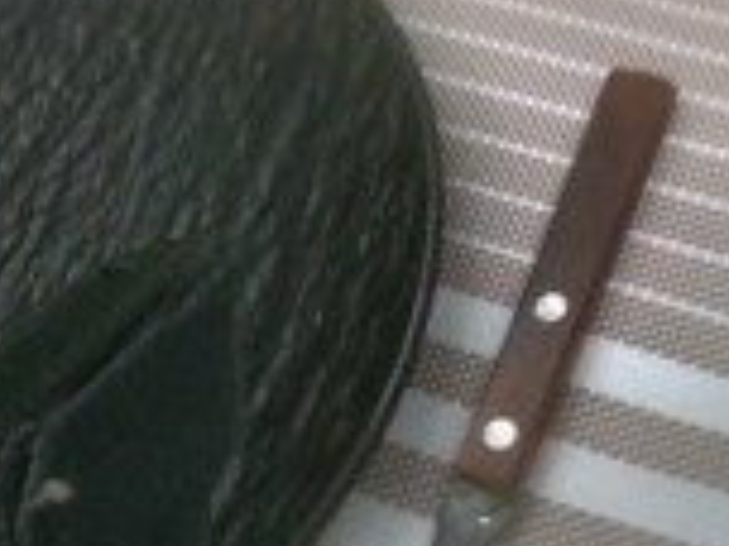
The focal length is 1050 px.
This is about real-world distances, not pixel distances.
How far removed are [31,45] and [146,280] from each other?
0.185 metres

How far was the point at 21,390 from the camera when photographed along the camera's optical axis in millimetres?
71

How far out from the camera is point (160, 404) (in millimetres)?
81

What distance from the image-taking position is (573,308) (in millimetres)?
203

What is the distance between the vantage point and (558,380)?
198mm

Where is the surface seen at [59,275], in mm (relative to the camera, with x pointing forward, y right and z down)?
(225, -60, 0)

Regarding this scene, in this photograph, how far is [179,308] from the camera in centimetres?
8.3

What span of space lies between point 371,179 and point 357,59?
30 millimetres

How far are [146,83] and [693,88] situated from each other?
0.402 feet

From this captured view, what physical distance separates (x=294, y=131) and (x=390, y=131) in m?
0.023

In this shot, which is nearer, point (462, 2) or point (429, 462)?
point (429, 462)

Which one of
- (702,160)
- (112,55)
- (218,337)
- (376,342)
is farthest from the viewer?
(112,55)

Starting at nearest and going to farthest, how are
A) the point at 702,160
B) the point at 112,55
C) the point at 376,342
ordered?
the point at 376,342 → the point at 702,160 → the point at 112,55

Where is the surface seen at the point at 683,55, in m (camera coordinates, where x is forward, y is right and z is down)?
(0.235, 0.075, -0.051)

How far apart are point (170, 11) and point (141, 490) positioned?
0.605ft

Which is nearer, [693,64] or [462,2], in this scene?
[693,64]

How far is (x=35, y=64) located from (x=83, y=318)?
0.186 metres

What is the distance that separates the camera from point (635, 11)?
24.6 centimetres

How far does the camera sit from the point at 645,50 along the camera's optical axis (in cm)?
23.9

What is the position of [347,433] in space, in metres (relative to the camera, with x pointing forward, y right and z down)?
(0.183, -0.002, 0.027)

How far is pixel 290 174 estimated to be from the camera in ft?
0.717

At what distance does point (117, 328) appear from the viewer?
3.11 inches
